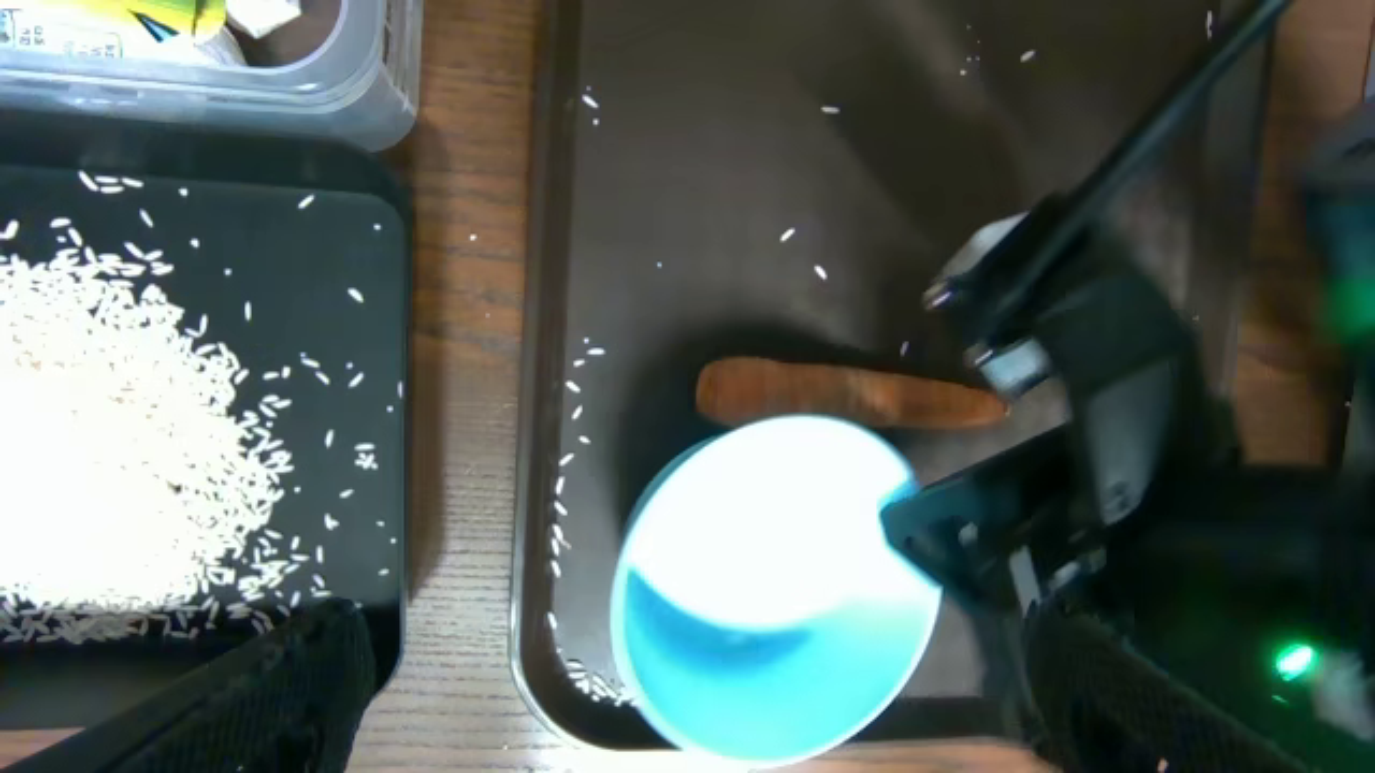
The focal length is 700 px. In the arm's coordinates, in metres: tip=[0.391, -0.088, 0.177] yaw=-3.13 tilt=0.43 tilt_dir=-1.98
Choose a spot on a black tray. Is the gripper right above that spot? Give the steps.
Black tray: pixel (699, 159)
Going straight down, the gripper lands at: (604, 443)
Gap right in the picture ≈ 0.036 m
Gap up in the picture ≈ 0.111 m
Picture right, in the arm's axes = (cos(yaw), sin(yaw)) = (cos(-3.13), sin(-3.13)) = (-1.000, -0.012)
Picture up, in the arm's axes = (-sin(yaw), cos(yaw)) = (0.012, -1.000)
Move = gap right * picture right + gap up * picture up = 0.036 * (-1.000, -0.012) + 0.111 * (0.012, -1.000) = (-0.035, -0.111) m
New position = tip + move = (0.391, -0.088) + (-0.035, -0.111) = (0.356, -0.199) m
Distance to move = sqrt((-0.035)^2 + (-0.111)^2) = 0.116 m
Lined up (within 0.02 m)? 0.116 >= 0.02, so no
